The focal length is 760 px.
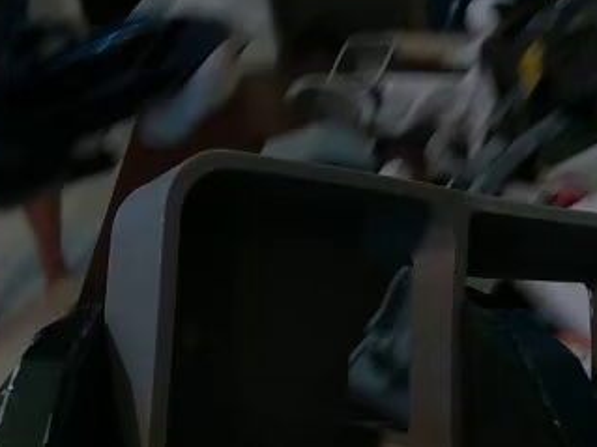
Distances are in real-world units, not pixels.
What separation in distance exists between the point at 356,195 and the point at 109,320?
0.036 m

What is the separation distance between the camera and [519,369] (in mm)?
86

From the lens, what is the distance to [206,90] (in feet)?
0.788

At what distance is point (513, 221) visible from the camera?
11.1cm

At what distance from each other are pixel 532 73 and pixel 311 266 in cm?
42.2

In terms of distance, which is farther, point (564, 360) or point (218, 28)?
point (218, 28)

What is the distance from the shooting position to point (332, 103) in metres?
0.637

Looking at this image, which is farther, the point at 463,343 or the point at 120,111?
the point at 120,111

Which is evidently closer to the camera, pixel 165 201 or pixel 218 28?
pixel 165 201

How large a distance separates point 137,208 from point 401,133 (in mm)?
525

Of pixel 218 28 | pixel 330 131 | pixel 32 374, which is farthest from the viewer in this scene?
pixel 330 131

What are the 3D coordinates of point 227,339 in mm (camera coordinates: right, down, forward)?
(-10, 16, 105)

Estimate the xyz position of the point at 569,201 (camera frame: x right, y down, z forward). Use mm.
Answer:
(146, -12, 431)

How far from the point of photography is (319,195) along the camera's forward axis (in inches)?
3.95

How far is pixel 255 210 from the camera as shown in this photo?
0.340 feet

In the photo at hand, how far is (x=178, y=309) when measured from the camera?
10.2 centimetres

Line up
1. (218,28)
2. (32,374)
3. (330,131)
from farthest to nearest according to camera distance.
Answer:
(330,131) > (218,28) > (32,374)

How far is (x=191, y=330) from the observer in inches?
4.03

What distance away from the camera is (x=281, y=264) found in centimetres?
10.9

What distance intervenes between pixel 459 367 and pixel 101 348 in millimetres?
47

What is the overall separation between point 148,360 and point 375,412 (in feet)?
0.123

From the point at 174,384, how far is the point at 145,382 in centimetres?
1.5

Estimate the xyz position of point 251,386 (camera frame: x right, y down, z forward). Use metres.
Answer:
(-0.007, 0.023, 0.105)
